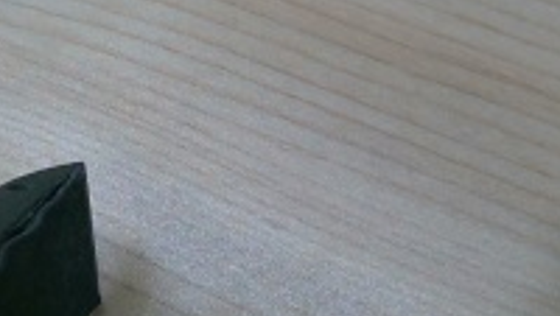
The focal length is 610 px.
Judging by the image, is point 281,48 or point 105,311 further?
point 281,48

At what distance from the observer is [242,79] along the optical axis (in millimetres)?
119

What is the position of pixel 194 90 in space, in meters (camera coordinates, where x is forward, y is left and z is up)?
(0.118, 0.016, 0.013)

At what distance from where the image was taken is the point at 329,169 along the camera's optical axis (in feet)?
0.359

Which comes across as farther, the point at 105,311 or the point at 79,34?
the point at 79,34

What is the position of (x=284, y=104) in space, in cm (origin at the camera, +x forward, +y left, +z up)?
(11.6, -0.1, 1.0)

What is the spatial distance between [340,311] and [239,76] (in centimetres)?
4.9

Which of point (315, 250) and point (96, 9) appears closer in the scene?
point (315, 250)

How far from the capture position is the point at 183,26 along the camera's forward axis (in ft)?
0.411

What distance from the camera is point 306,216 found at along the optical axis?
0.106 meters

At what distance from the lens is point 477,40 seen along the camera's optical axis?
0.392 feet

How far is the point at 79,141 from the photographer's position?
11.5 centimetres

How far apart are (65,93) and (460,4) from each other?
0.081 meters

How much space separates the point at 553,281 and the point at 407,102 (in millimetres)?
41

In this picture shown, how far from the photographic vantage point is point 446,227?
10.3cm

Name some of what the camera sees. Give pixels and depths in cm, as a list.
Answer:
- counter [351, 23]: 12.3 cm

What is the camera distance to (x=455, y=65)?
4.61 inches
